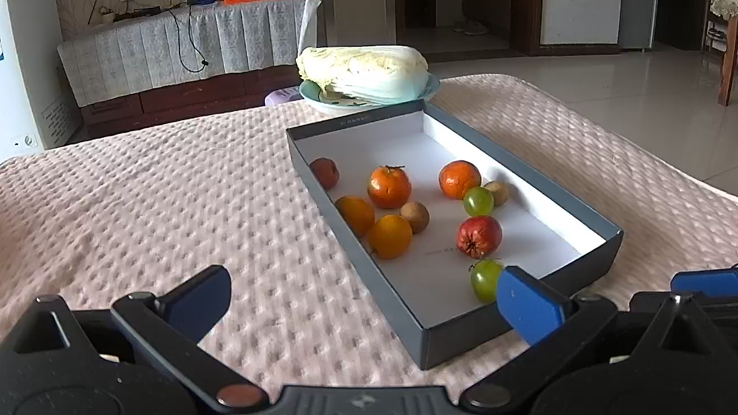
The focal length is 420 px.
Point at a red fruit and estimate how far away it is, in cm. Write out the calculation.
Pixel: (480, 234)
Edge pixels: (469, 255), (489, 216)
Size in the image = sqrt((489 - 469)^2 + (255 - 216)^2) = 44 px
Real size: about 3.3 cm
Distance from the camera = focal length * real size / size in the image = 420 * 3.3 / 44 = 31.5 cm
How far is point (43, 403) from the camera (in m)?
0.046
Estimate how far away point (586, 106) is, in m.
1.937
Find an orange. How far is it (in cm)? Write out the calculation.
Pixel: (392, 234)
Edge pixels: (376, 222), (405, 251)
Size in the image = sqrt((405 - 376)^2 + (251 - 222)^2) = 41 px
Real size: about 3.1 cm
Distance from the camera = focal length * real size / size in the image = 420 * 3.1 / 41 = 31.8 cm
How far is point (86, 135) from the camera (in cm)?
179.3
